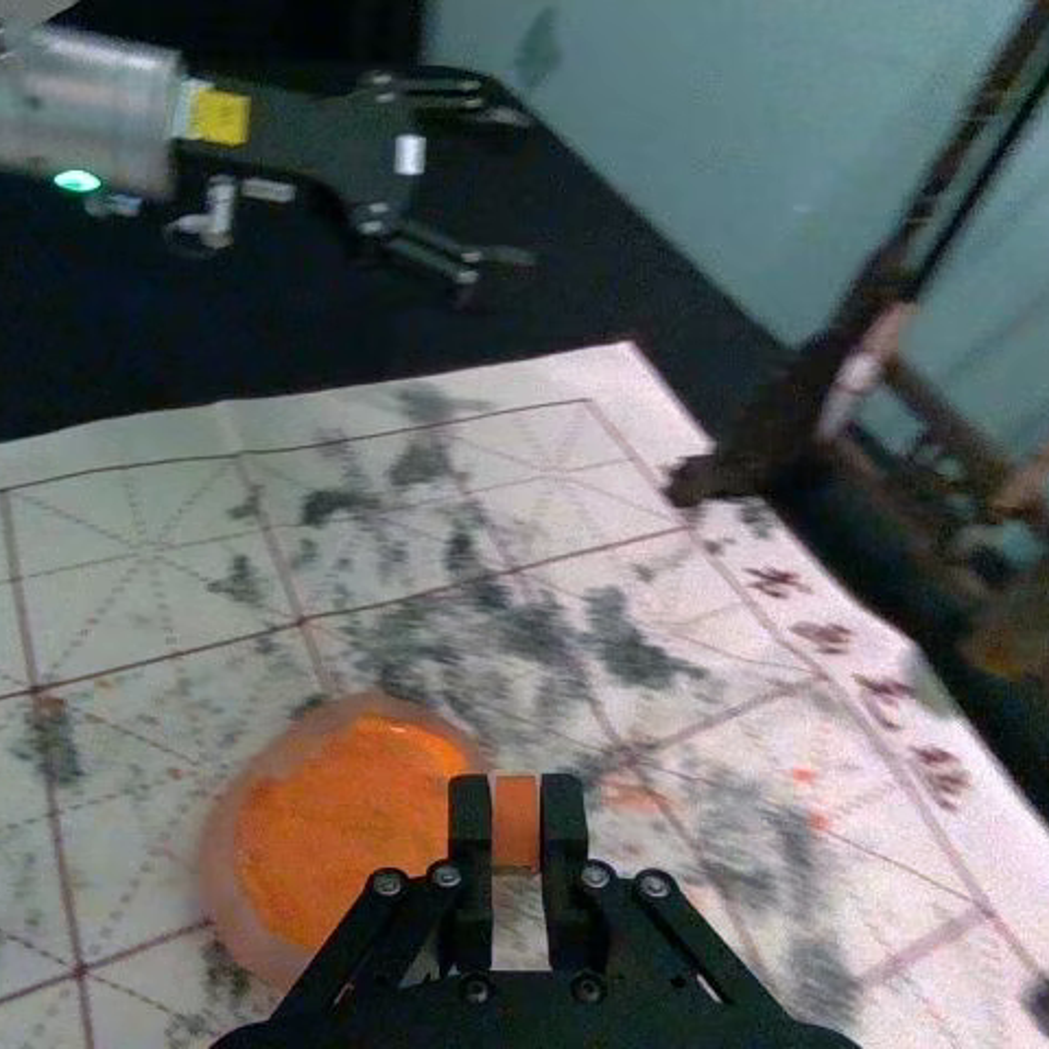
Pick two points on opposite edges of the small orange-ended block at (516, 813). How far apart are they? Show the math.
Physical size ≈ 1.5 cm
Endpoints: (516, 776), (516, 868)
Size in pixels = 868 - 776 = 92 px
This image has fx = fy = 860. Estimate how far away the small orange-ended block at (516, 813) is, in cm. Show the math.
Depth = focal length * physical size / size in pixels = 860 * 1.5 / 92 = 14.0 cm
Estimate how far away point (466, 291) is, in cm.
34.7
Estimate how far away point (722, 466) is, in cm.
42.5
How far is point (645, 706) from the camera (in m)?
0.348
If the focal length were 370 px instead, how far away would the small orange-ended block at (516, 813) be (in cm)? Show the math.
Depth = focal length * physical size / size in pixels = 370 * 1.5 / 92 = 6.0 cm
